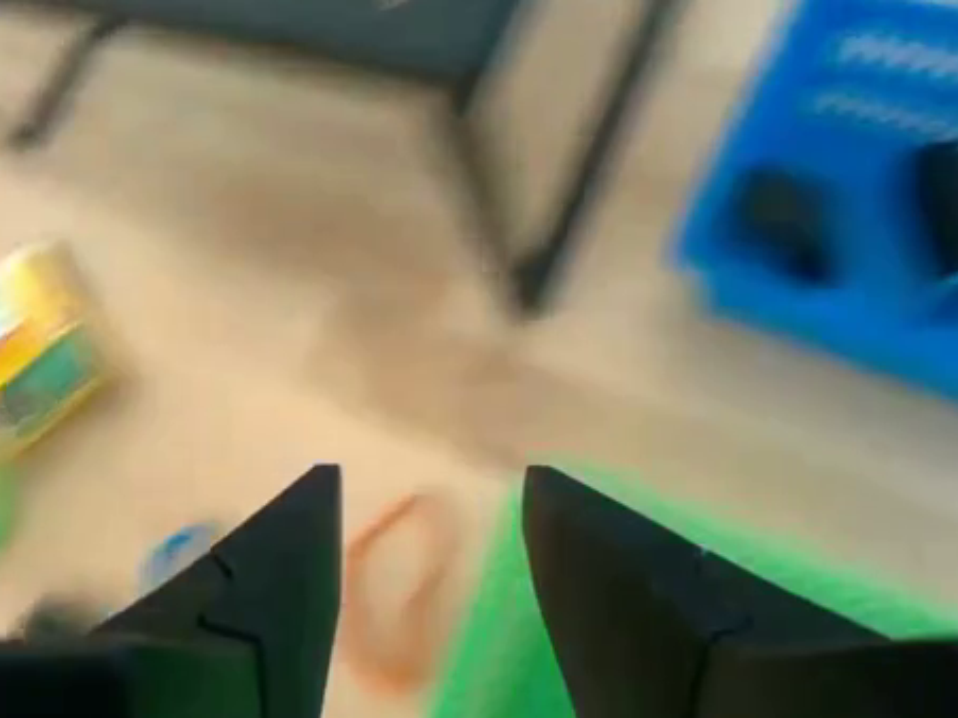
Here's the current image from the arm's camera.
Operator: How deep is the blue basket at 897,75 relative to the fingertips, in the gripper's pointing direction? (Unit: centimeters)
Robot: Around 16.6 cm forward.
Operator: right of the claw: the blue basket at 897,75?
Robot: Yes.
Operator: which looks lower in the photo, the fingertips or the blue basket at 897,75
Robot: The fingertips are lower in the photo.
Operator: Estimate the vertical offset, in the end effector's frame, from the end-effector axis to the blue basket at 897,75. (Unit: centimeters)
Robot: Move 7.2 cm up.
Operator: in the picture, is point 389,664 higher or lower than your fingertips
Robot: In the picture, point 389,664 appears lower than the fingertips.
